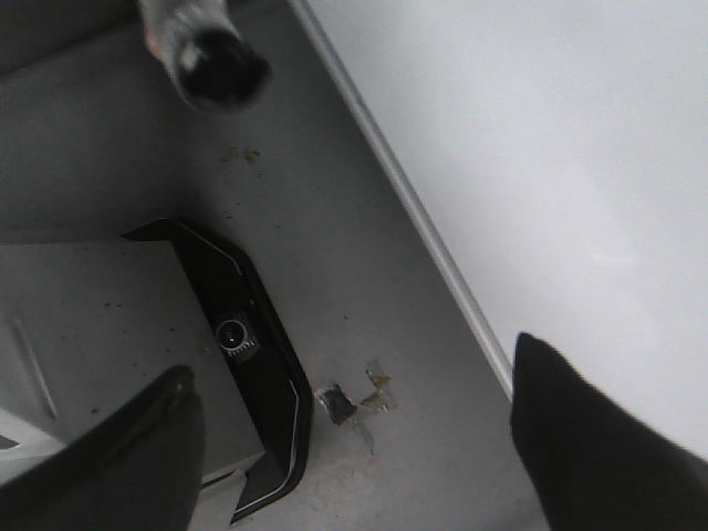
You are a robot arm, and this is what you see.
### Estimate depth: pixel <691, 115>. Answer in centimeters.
26.2

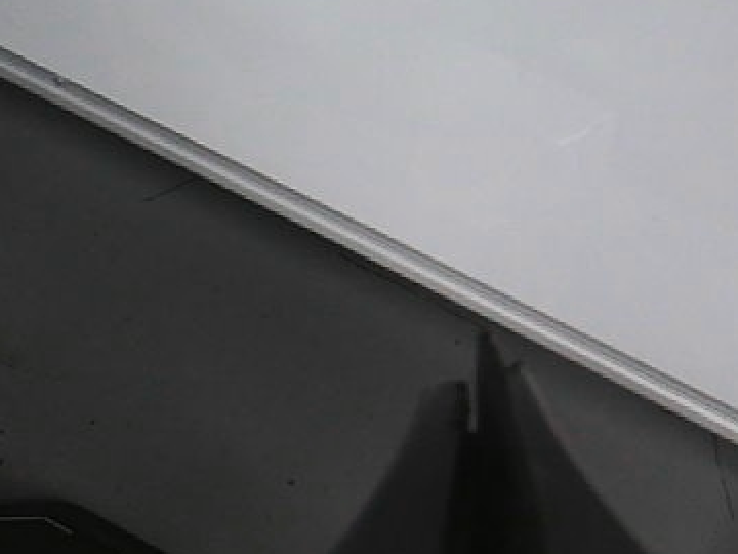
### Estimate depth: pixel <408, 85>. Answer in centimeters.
44.3

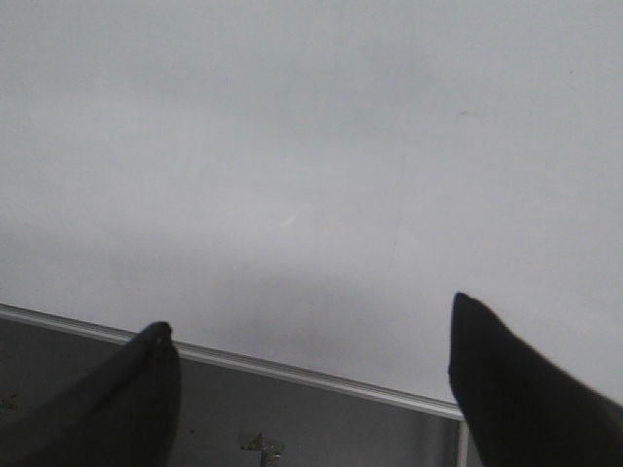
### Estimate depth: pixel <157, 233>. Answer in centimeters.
35.6

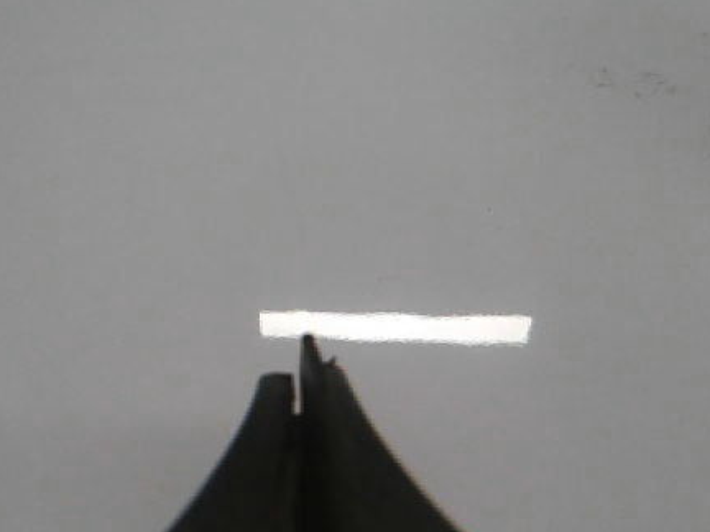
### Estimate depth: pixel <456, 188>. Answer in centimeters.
35.4

